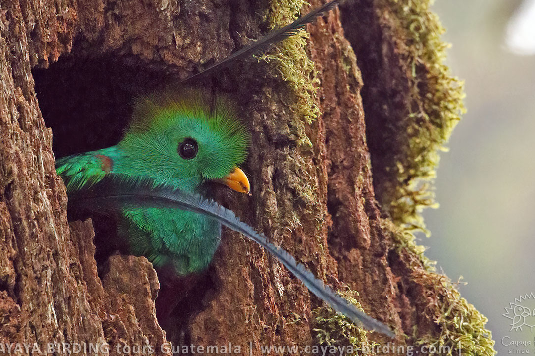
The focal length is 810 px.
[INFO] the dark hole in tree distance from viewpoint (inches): 15
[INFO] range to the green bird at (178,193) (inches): 15
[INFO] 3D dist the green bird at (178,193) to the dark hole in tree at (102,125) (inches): 2
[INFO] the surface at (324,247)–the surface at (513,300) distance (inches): 4
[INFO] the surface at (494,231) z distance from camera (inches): 19
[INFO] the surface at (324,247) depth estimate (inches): 15
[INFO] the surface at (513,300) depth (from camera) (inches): 17
